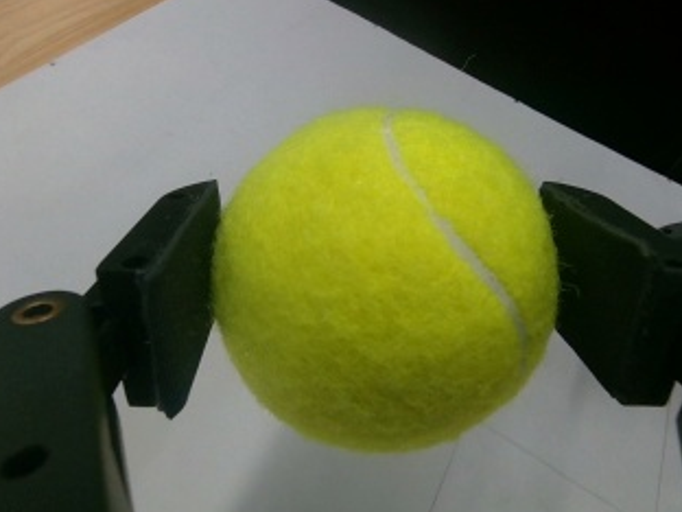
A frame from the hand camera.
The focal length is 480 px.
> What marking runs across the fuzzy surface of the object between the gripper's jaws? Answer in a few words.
A curved pale line
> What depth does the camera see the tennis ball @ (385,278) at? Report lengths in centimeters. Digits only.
7.7
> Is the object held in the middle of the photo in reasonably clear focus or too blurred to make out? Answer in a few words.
In reasonably clear focus
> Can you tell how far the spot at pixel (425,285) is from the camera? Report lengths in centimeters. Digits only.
7.7
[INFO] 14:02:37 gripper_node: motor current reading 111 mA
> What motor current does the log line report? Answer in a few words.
111 mA
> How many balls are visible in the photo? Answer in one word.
One
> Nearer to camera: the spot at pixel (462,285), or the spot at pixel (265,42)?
spot at pixel (462,285)
